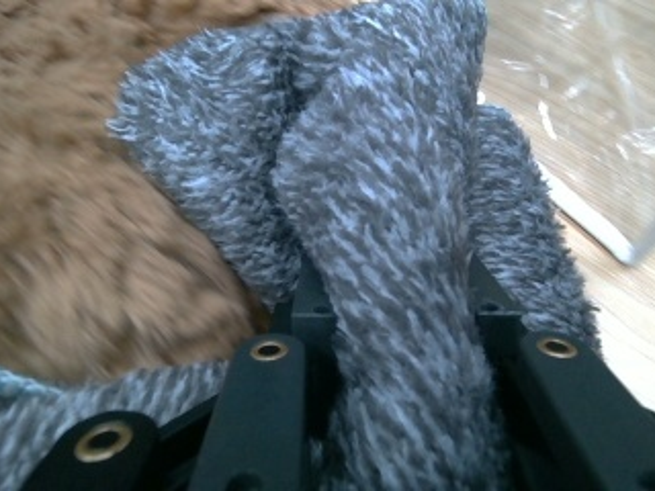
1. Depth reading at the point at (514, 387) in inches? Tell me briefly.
Looks like 2.8 inches.
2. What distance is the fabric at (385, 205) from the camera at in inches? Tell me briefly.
The fabric at (385, 205) sits about 3.1 inches away.
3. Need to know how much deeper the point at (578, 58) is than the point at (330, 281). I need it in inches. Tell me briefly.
Looks like 8.2 inches.
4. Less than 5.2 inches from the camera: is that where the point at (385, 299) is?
Yep.
